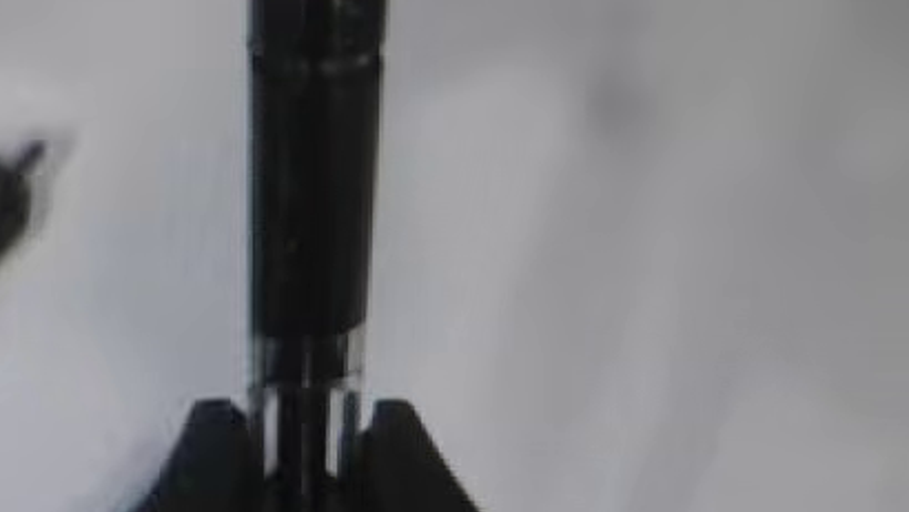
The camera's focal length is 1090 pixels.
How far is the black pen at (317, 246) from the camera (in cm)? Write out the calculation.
Real size ~ 1.1 cm
Edge pixels: (249, 246), (371, 246)
Size in pixels = 371 - 249 = 122 px
Distance = focal length * real size / size in pixels = 1090 * 1.1 / 122 = 9.8 cm
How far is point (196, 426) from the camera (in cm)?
11.0
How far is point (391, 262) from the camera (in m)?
0.225
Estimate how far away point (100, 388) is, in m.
0.228
